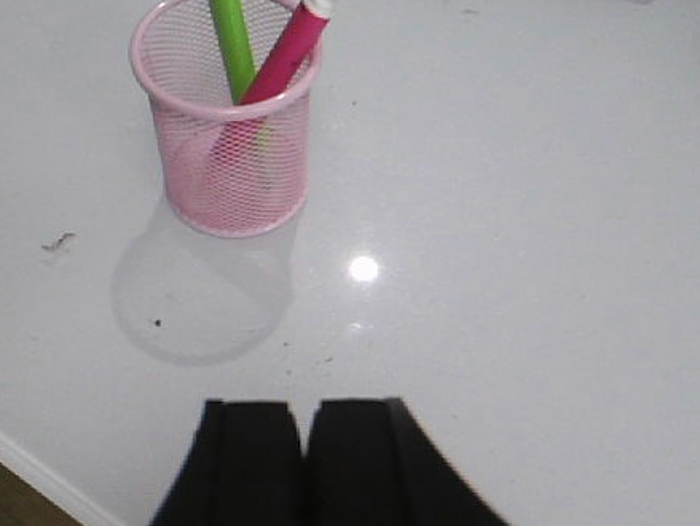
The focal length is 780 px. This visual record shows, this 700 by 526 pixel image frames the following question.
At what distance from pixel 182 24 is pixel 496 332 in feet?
0.716

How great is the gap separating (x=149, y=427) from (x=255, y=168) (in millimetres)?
133

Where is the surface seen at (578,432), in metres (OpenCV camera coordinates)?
(0.105, 0.078, 0.375)

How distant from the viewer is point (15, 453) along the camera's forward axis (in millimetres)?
348

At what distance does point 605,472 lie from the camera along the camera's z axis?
0.366 meters

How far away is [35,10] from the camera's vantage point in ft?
1.671

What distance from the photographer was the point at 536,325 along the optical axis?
40.5 cm

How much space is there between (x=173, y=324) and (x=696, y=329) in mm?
262

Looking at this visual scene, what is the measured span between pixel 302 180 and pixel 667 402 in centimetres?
20.8

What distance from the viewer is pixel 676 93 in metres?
0.505

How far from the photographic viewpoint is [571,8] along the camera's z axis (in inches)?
21.43

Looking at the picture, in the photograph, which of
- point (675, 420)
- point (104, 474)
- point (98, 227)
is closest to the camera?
point (104, 474)

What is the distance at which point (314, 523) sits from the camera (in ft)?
0.304

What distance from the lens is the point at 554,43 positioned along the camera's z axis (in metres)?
0.524

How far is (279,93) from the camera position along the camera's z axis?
1.132 ft

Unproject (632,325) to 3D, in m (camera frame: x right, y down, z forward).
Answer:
(0.141, 0.031, 0.409)

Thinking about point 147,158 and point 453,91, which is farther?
point 453,91

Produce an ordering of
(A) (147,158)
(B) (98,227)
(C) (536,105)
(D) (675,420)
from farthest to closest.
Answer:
(C) (536,105) → (A) (147,158) → (B) (98,227) → (D) (675,420)

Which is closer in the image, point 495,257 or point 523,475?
point 523,475

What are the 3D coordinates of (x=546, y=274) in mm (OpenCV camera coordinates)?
(102, 6, 423)

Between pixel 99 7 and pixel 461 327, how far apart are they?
32.4 centimetres

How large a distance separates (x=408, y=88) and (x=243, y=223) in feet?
0.493
